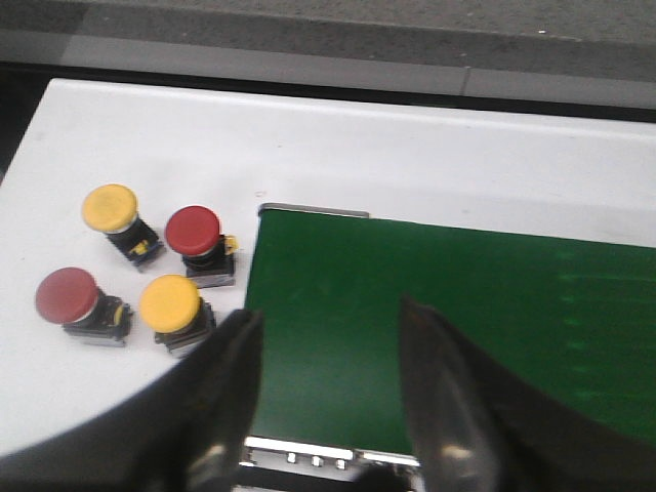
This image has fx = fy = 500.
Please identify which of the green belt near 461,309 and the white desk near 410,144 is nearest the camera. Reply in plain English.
Between the green belt near 461,309 and the white desk near 410,144, the lens is nearest to the green belt.
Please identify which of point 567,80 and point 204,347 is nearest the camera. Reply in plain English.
Between point 567,80 and point 204,347, the lens is nearest to point 204,347.
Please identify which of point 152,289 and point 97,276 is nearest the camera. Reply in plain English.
Between point 152,289 and point 97,276, the lens is nearest to point 152,289.
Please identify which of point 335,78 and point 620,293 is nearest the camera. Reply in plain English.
Between point 335,78 and point 620,293, the lens is nearest to point 620,293.
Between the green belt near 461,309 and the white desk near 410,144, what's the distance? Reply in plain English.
The actual distance between the green belt near 461,309 and the white desk near 410,144 is close to 198 mm.
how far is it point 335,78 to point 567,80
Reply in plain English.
The straight-line distance between point 335,78 and point 567,80 is 209 mm.
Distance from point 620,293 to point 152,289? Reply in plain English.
Measured in 3D, the distance from point 152,289 to point 620,293 is 302 mm.
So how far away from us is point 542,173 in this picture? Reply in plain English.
The depth of point 542,173 is 456 mm.
